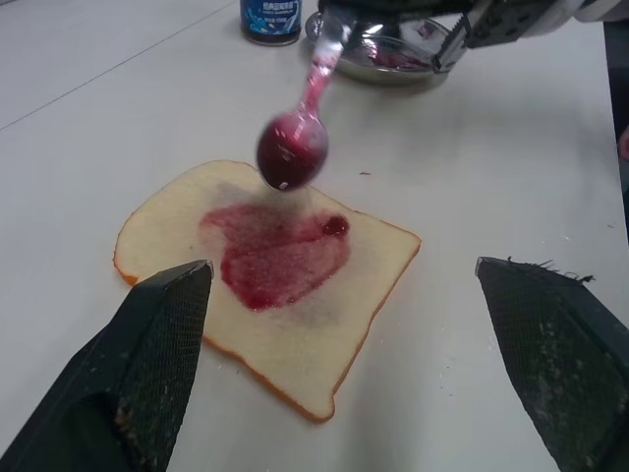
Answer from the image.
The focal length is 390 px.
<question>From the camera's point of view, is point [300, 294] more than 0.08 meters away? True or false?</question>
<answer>true</answer>
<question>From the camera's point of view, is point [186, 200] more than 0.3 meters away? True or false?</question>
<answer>false</answer>
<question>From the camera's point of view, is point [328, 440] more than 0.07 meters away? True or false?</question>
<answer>true</answer>
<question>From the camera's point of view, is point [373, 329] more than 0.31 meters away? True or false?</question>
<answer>false</answer>
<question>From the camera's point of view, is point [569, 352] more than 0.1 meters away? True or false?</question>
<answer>false</answer>
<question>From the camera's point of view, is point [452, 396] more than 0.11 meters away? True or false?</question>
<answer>true</answer>
